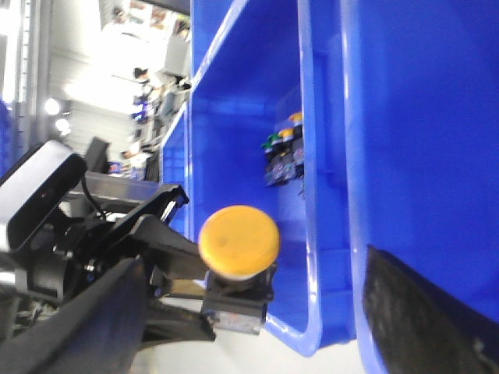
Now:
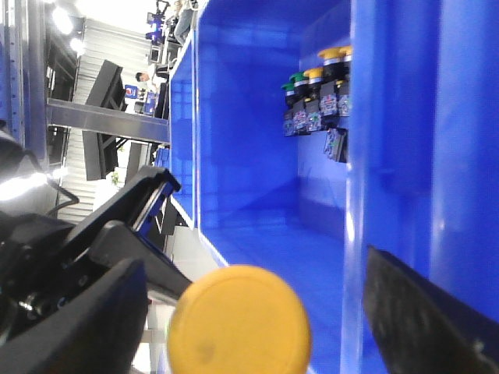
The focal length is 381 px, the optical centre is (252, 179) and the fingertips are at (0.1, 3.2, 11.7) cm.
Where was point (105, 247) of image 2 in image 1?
[142, 229]
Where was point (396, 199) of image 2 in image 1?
[337, 191]
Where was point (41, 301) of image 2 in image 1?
[100, 262]
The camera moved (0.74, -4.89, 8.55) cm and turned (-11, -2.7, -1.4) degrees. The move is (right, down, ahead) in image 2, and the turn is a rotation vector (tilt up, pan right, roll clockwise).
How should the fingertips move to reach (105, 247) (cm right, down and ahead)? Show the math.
Same point in image 1: (142, 229)
Lens distortion: small
Corrected for the turn = (142, 229) rotated by (11, 2.7, 1.4) degrees = (162, 153)
Parallax in y = 153 − 247 = -94 px
Pixels from centre = 153 − 179 = -26 px
Depth = (focal length × move down − pixels from centre × move ahead) / parallax = (381 × (-4.89) − (-26) × 8.55) / (-94) = (-1863.09 − (-222.3)) / (-94) = -1640.79 / (-94) = 17.5 cm
Right of the camera = (x − centre x) × depth / focal length = (105 − 252) × 17.5 / 381 = -6.8 cm
Down from the camera = (y − centre y) × depth / focal length = (247 − 179) × 17.5 / 381 = 3.1 cm
Offset = (right, down, depth) − fingertips = (-6.8, 3.1, 17.5) − (0.1, 3.2, 11.7) = (-6.9, -0.1, 5.8) cm
Would the fingertips close on that exact spot? no
